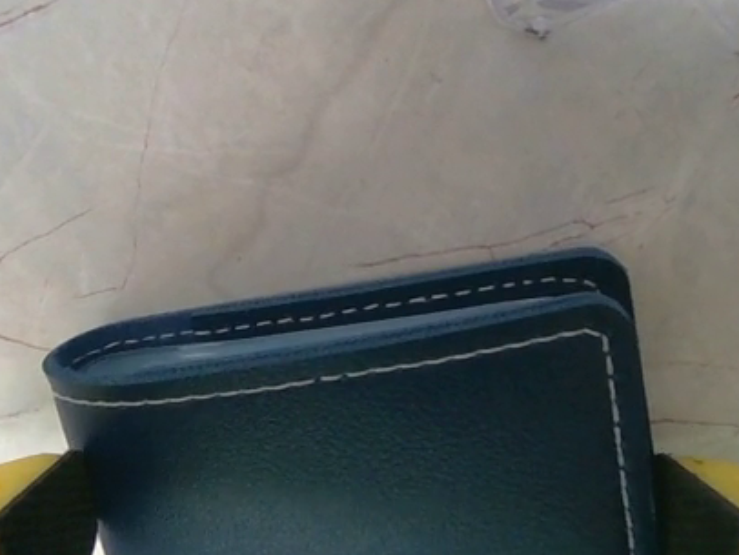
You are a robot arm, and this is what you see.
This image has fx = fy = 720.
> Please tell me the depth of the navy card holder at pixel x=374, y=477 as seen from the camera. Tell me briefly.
Approximately 8.7 centimetres.
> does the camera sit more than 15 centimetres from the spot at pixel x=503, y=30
nope
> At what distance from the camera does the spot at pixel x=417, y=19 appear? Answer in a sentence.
I'd estimate 8.5 centimetres.
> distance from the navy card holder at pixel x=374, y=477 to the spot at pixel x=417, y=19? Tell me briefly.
Approximately 5.6 centimetres.
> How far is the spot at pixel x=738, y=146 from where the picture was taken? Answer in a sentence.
I'd say 8.7 centimetres.
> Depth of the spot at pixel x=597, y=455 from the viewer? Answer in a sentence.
The depth is 8.4 centimetres.
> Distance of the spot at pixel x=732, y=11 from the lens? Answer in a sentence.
That's 8.1 centimetres.
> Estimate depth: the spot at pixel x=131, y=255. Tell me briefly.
10.0 centimetres.
